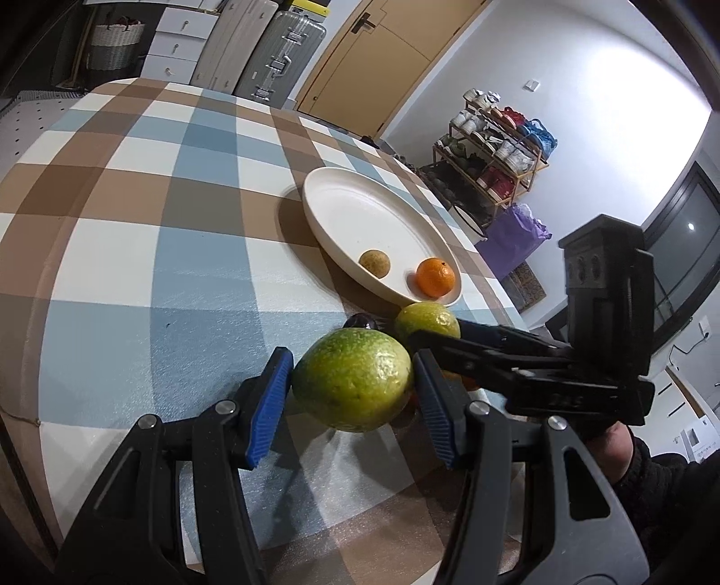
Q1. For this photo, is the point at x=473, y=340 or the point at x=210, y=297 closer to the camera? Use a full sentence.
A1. Of the point at x=473, y=340 and the point at x=210, y=297, the shallower in depth is the point at x=210, y=297.

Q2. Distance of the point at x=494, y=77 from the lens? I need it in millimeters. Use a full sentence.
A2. The range from the camera to the point at x=494, y=77 is 1586 millimetres.

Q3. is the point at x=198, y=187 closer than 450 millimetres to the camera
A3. Yes

